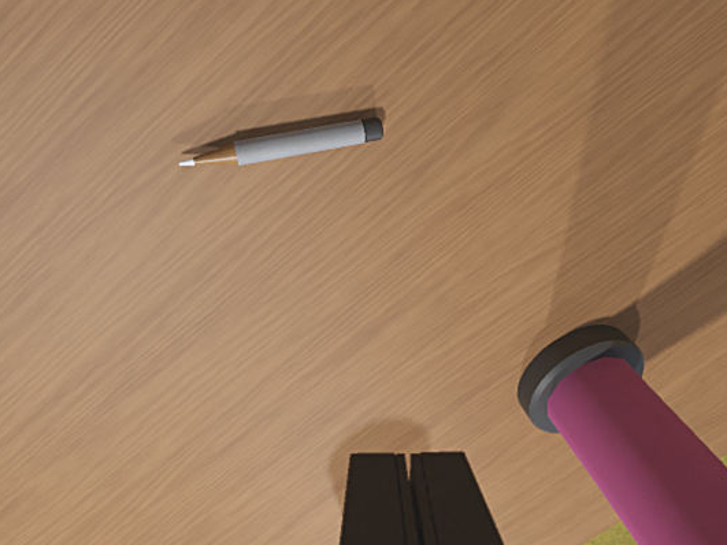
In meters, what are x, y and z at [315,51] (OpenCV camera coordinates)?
(-0.020, -0.091, 0.234)

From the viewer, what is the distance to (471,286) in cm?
33.2

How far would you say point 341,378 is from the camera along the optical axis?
0.343 metres

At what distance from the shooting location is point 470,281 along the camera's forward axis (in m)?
0.329

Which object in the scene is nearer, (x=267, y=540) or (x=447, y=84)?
(x=447, y=84)

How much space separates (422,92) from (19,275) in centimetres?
19.9

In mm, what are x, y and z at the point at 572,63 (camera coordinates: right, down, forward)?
(99, -99, 270)

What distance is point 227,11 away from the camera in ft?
0.711

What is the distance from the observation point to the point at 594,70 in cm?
27.6

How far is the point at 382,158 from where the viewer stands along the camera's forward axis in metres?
0.269

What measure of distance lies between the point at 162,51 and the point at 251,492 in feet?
0.941

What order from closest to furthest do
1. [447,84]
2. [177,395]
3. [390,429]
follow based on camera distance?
[447,84]
[177,395]
[390,429]

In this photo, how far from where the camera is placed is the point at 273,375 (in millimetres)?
326

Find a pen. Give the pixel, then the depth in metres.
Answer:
(293, 143), 0.242 metres

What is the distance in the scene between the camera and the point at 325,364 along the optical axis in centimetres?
33.3

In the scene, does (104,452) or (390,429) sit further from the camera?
(390,429)

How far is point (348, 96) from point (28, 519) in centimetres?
31.4

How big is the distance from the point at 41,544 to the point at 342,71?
13.51 inches
